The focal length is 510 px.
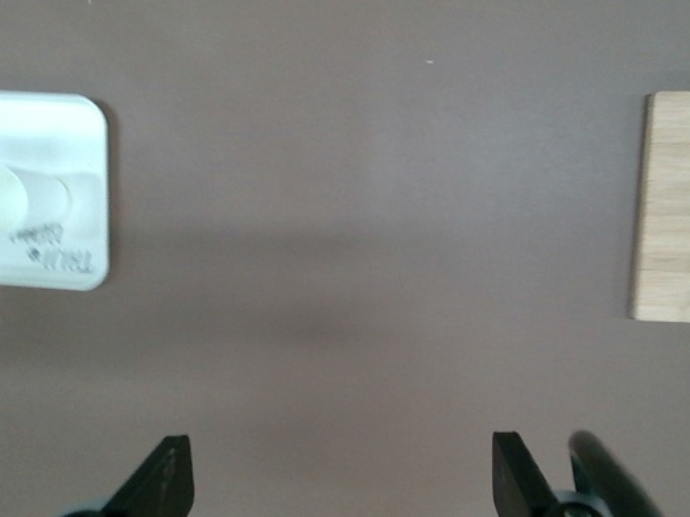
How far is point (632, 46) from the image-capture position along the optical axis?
500 mm

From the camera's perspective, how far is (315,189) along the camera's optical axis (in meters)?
0.568

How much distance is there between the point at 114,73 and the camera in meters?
0.582

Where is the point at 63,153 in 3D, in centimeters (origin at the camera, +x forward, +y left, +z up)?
(60.2, 32.2, 12.1)

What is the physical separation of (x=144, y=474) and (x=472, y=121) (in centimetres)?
48.8

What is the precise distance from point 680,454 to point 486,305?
0.277 m

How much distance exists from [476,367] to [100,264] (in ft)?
1.483

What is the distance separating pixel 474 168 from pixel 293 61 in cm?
22.6

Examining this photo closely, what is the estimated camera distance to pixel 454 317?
56.4cm

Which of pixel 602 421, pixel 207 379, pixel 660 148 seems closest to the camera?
pixel 660 148

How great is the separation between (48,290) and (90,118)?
0.213m

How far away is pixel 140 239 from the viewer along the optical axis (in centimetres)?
60.5

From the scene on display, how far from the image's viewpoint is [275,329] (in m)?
0.596

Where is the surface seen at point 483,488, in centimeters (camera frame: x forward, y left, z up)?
(58.7, -16.2, -26.9)

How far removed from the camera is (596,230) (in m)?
0.530

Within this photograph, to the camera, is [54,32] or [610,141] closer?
[610,141]

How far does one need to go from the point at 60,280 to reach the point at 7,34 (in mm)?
283

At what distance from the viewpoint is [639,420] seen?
0.550 metres

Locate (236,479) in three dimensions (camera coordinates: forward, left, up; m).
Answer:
(0.629, 0.131, -0.269)

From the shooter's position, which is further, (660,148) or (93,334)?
(93,334)

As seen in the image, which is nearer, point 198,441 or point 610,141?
point 610,141

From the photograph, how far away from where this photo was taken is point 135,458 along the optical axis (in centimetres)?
64.5

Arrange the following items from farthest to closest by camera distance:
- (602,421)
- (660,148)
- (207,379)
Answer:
(207,379)
(602,421)
(660,148)
